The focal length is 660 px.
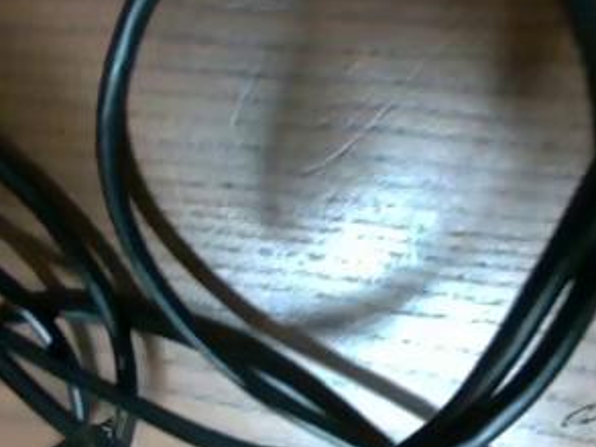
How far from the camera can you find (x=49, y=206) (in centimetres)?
14.4

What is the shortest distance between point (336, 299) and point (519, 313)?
37 mm

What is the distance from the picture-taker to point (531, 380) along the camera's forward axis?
0.418 feet

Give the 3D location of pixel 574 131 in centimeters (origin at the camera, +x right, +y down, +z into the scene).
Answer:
(4.8, -1.6, 11.2)

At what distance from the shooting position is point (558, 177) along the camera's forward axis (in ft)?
0.38

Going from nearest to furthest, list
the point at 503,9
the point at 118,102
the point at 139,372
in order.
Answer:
the point at 503,9, the point at 118,102, the point at 139,372

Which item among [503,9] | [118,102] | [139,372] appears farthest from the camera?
[139,372]

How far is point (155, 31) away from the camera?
0.12m

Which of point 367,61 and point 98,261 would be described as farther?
point 98,261

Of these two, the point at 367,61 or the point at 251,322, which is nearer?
the point at 367,61

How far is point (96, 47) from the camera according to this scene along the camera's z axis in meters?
0.13

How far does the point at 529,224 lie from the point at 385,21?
4.6 cm

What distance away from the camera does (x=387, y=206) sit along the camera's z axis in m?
0.13

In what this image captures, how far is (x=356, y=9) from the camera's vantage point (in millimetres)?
113

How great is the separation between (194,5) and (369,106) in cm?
3.6

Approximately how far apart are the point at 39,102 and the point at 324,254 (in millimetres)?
64

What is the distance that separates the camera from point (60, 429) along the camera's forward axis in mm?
166

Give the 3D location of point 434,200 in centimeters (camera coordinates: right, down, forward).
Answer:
(2.6, -0.4, 12.4)

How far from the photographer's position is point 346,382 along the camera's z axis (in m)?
0.15

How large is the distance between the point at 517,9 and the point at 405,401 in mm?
85

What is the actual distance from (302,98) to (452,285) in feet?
0.15

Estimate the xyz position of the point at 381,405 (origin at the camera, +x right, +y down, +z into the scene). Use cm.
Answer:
(1.9, 4.1, 14.6)

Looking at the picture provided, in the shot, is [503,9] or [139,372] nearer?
[503,9]
